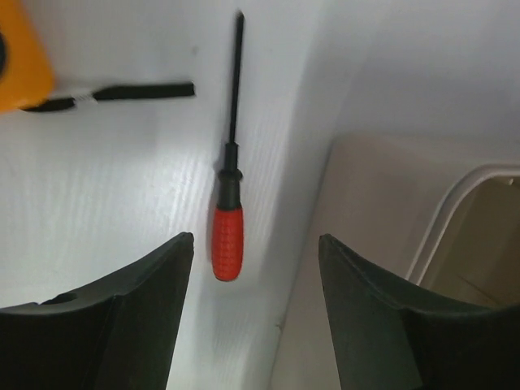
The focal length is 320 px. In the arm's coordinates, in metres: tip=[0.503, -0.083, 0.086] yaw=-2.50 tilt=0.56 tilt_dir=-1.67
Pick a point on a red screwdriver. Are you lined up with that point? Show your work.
Red screwdriver: at (228, 223)
Going straight down, the gripper lands at: (218, 189)
Gap right in the picture ≈ 0.004 m
Gap up in the picture ≈ -0.022 m
Picture right, in the arm's axes = (cos(yaw), sin(yaw)) = (cos(-2.50), sin(-2.50)) = (-0.801, -0.598)
Picture up, in the arm's axes = (-sin(yaw), cos(yaw)) = (0.598, -0.801)
Move = gap right × picture right + gap up × picture up = 0.004 × (-0.801, -0.598) + (-0.022) × (0.598, -0.801) = (-0.016, 0.015) m
Goal = tip + move = (0.503, -0.083) + (-0.016, 0.015) = (0.487, -0.068) m
Length of the move = √((-0.016)² + 0.015²) = 0.022 m
Lined up (within 0.02 m)? 0.022 ≥ 0.02, so no
